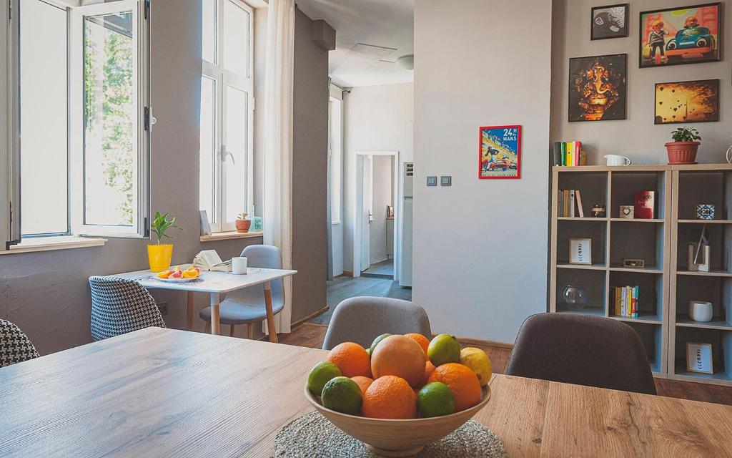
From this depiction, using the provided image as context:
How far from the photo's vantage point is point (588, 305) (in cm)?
381

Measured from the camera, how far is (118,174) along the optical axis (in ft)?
9.24

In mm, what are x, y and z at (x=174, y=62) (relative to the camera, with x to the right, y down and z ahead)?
(-1262, -1093, 3260)

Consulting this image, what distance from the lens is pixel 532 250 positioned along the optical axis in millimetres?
3857

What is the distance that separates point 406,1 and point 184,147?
246 cm

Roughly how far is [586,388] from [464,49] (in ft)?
11.2

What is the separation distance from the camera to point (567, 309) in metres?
3.66

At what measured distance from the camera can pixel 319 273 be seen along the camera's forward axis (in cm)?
517

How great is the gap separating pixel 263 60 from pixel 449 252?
7.74ft

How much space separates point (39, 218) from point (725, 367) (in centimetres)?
438

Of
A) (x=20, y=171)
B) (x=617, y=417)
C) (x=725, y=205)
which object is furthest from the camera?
(x=725, y=205)

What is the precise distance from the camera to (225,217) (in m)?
4.17

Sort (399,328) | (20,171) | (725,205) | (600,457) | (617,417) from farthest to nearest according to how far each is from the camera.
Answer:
1. (725,205)
2. (20,171)
3. (399,328)
4. (617,417)
5. (600,457)

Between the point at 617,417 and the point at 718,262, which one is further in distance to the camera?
the point at 718,262

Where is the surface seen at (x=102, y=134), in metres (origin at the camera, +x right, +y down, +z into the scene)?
(-1.48, -0.53, 2.79)

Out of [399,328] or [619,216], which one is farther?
[619,216]

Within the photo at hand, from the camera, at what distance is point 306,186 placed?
4.88 metres

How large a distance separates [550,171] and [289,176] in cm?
211

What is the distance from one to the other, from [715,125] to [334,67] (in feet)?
14.9

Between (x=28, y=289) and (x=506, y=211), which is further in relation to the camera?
(x=506, y=211)

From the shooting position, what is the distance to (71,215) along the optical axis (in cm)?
288

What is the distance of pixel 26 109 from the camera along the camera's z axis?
8.62 ft

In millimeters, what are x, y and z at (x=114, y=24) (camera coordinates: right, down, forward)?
(-1403, -1136, 2760)
